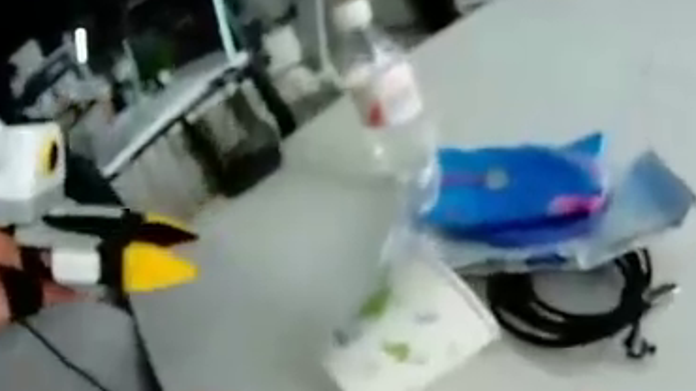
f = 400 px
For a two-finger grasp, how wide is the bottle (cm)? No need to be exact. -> 6 centimetres
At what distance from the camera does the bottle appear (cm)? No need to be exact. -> 31 centimetres
